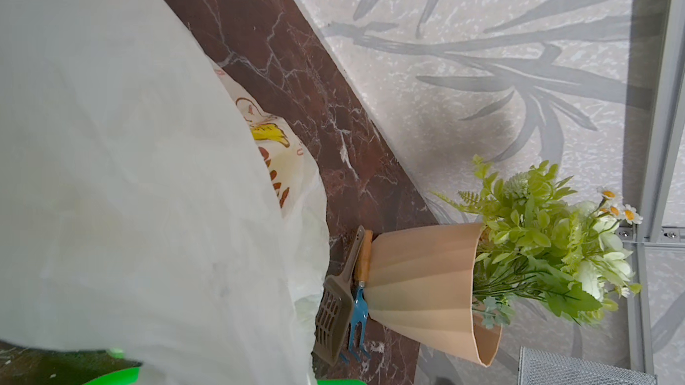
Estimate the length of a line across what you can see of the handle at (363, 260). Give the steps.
Actual size ≈ 8.5 cm
Endpoints: (361, 285), (366, 230)
Size in the image = √((366 - 361)² + (285 - 230)²) = 55 px
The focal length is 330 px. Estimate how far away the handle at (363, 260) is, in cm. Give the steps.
Distance from the camera = focal length · actual size / size in the image = 330 · 8.5 / 55 = 51.0 cm
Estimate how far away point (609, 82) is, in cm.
45.2
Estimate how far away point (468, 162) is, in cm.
67.8
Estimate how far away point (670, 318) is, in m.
0.598
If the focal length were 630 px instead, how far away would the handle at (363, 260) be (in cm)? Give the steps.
Distance from the camera = focal length · actual size / size in the image = 630 · 8.5 / 55 = 97.4 cm
